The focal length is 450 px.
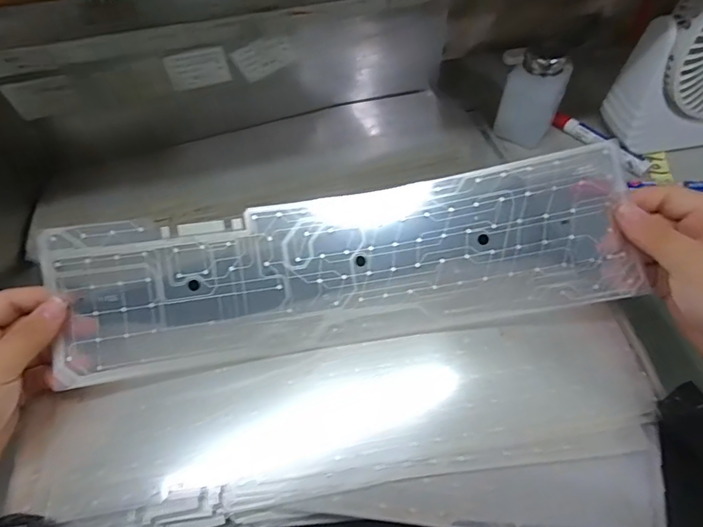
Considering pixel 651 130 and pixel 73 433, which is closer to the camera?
pixel 73 433

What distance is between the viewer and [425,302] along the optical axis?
0.338 metres

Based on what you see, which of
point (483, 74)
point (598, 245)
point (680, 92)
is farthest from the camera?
point (483, 74)

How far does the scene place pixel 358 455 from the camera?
0.972 ft

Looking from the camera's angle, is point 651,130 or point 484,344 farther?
point 651,130

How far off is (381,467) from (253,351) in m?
0.120

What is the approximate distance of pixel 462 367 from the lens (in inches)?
12.82

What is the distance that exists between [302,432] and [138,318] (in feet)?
0.470

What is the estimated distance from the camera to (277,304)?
340 millimetres

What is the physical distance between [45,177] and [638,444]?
601 mm

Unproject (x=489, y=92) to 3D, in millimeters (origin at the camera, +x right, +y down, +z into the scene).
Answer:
(173, -214, 566)

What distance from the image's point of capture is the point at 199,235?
0.337m

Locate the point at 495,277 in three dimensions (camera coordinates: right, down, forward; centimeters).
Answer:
(10.6, 1.1, 33.4)

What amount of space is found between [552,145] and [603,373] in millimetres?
301

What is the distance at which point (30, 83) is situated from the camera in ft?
1.422

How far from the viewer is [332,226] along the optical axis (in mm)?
351

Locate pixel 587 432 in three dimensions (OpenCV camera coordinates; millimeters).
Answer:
(158, 113, 303)

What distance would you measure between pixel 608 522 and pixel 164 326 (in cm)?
32.7

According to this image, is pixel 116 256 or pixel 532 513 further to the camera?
pixel 116 256

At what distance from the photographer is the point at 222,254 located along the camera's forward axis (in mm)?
339

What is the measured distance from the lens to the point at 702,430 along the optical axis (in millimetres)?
288

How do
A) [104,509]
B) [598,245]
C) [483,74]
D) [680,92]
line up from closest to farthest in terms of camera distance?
[104,509] → [598,245] → [680,92] → [483,74]

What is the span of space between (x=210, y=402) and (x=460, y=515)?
183 millimetres
